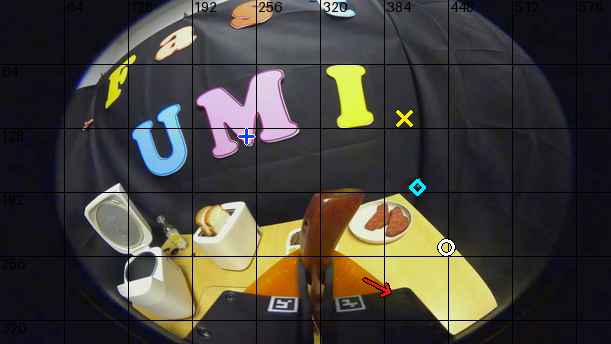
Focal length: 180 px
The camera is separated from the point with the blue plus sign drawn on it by 59.4 cm.
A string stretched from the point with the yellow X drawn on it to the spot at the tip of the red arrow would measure 78.4 cm.
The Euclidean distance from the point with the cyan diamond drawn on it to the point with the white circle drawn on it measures 57.6 cm.
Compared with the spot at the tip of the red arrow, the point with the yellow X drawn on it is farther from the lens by 58.6 cm.
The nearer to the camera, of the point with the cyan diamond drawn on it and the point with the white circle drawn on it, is the point with the white circle drawn on it.
